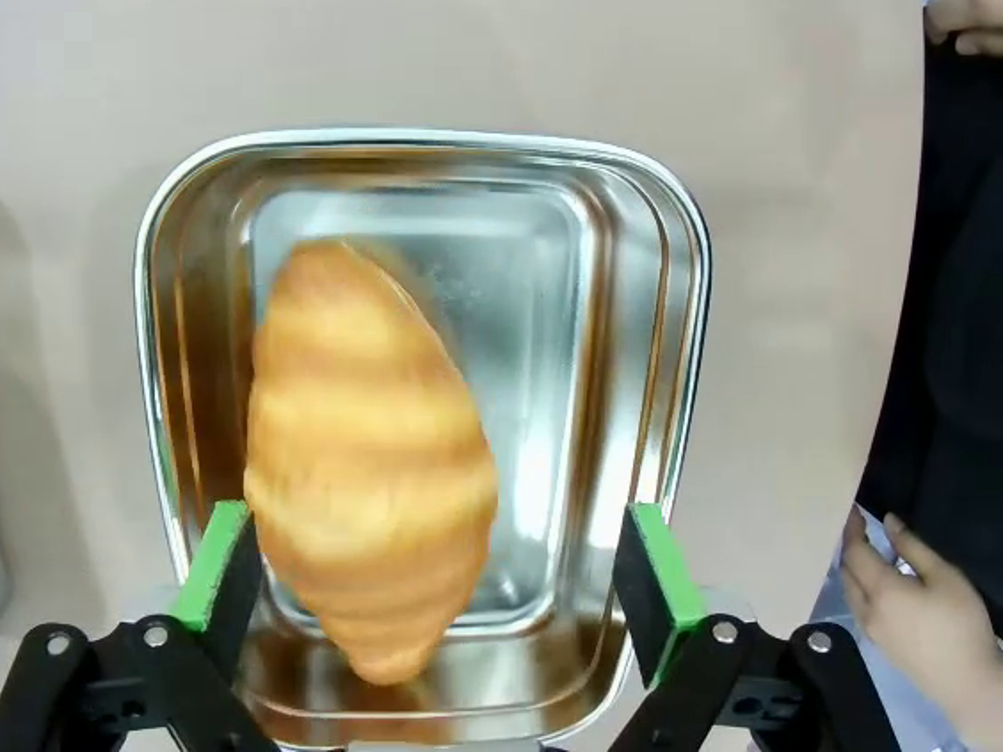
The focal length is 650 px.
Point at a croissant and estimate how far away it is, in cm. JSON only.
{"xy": [372, 459], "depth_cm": 13.9}
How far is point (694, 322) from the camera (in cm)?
13.8
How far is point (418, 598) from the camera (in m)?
0.151
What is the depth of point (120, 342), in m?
0.186
